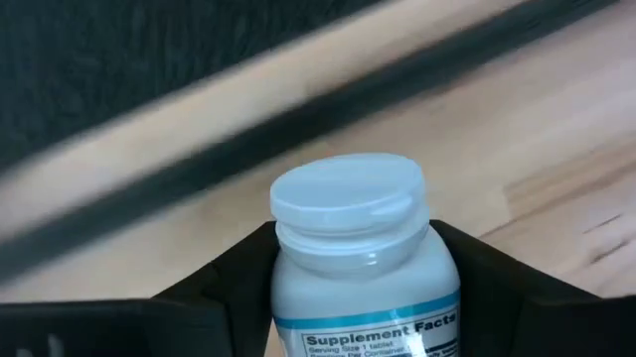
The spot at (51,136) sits 6in from the camera.
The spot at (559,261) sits 8in from the camera.
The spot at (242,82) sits 6in from the camera.
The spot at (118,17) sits 5in from the camera.
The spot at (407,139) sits 7in from the camera.
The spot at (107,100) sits 6in from the camera.
